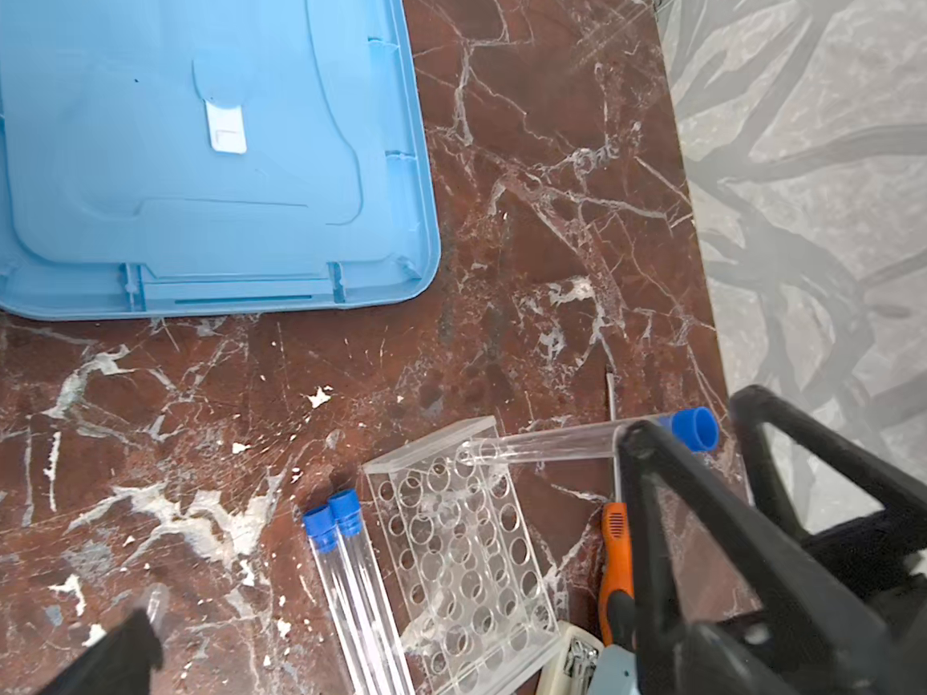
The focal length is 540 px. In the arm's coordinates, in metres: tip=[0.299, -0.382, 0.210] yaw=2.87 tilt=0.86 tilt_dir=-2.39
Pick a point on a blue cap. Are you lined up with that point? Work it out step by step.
Blue cap: at (343, 503)
Going straight down, the gripper lands at: (193, 553)
Gap right in the picture ≈ 0.071 m
Gap up in the picture ≈ 0.020 m
Picture right, in the arm's axes = (cos(yaw), sin(yaw)) = (cos(2.87), sin(2.87)) = (-0.963, 0.268)
Picture up, in the arm's axes = (-sin(yaw), cos(yaw)) = (-0.268, -0.963)
Move = gap right × picture right + gap up × picture up = 0.071 × (-0.963, 0.268) + 0.020 × (-0.268, -0.963) = (-0.074, 0.000) m
Goal = tip + move = (0.299, -0.382) + (-0.074, 0.000) = (0.225, -0.382) m
Length of the move = √((-0.074)² + 0.000²) = 0.074 m
Lined up (within 0.02 m)? 0.074 ≥ 0.02, so no
